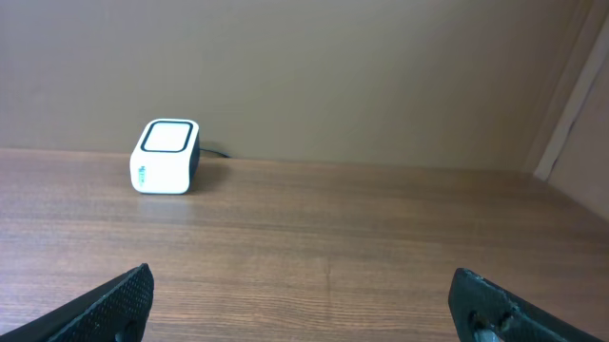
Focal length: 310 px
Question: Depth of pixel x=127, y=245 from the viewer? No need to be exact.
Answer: 15 inches

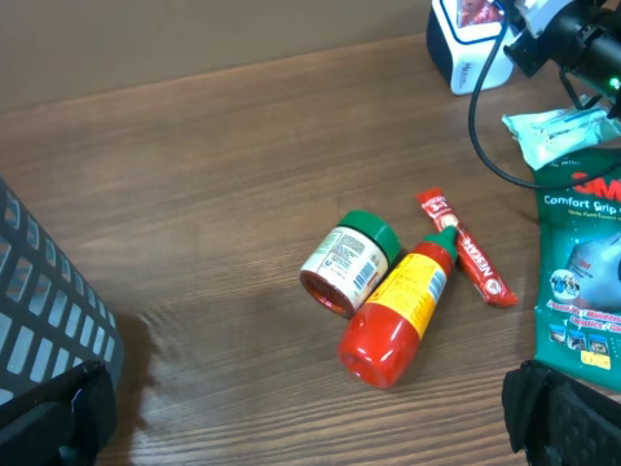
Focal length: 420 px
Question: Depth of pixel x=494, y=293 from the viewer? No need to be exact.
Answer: 16 inches

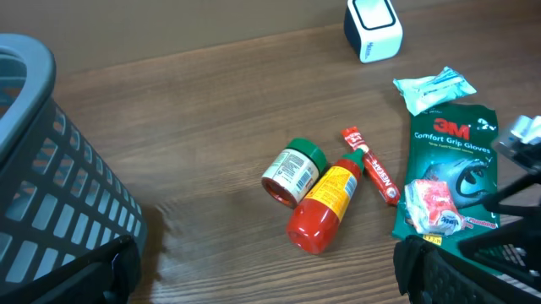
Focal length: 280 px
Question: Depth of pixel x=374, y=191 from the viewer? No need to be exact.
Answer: 17 inches

